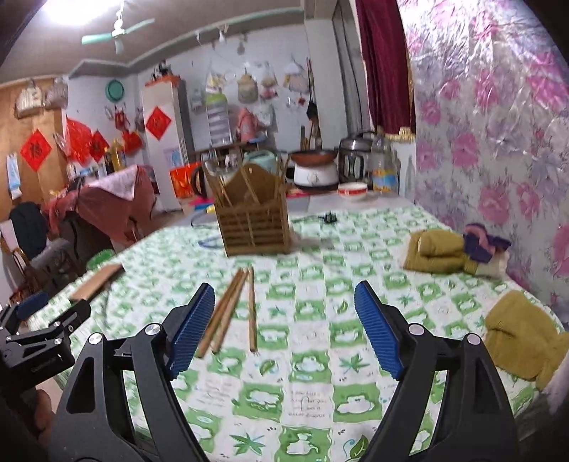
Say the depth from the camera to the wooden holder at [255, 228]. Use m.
0.46

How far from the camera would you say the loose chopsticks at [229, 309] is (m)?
0.31

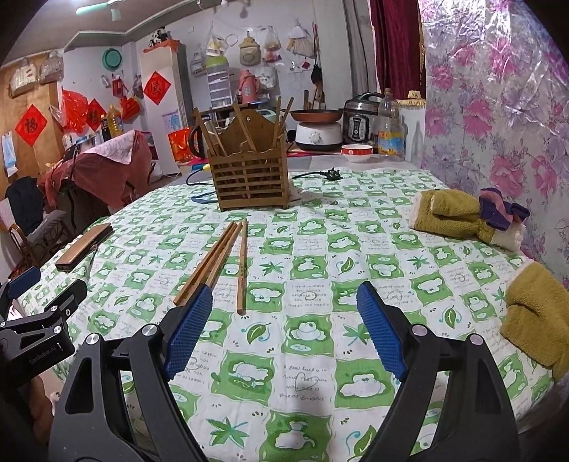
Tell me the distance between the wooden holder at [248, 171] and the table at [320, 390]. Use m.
0.37

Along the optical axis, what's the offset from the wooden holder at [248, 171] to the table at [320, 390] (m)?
-0.28

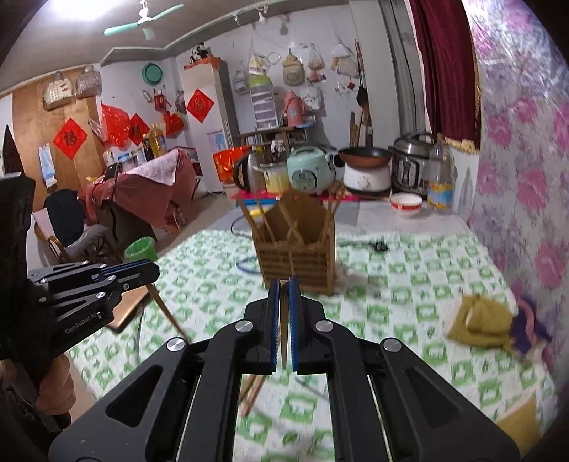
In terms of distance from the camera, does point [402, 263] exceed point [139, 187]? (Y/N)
N

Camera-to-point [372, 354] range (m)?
0.07

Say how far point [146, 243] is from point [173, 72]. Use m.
2.59

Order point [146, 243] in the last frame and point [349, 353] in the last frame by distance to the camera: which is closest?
point [349, 353] in the last frame

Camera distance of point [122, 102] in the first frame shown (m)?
2.11

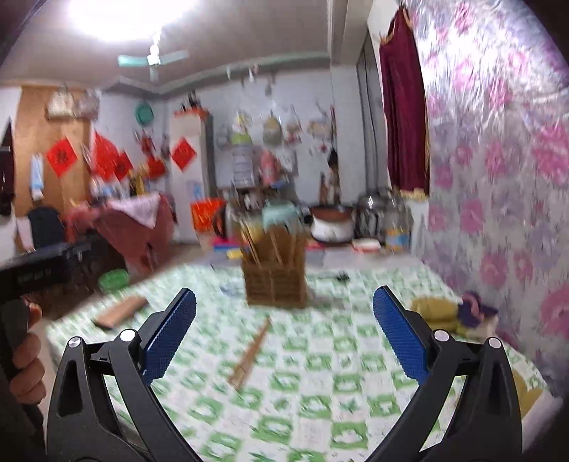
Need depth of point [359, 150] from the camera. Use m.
2.26

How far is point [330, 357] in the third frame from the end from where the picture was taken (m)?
0.15

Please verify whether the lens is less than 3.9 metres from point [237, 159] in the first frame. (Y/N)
Y

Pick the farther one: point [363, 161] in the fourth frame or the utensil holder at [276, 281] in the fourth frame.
point [363, 161] in the fourth frame

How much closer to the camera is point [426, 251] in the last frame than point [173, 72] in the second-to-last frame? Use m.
1.52

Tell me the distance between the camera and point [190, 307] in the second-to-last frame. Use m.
0.41

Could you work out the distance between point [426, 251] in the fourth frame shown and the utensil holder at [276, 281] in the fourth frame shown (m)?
0.66

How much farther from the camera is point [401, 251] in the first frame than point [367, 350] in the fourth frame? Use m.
0.07

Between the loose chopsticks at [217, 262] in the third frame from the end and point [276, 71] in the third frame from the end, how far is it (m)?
2.52

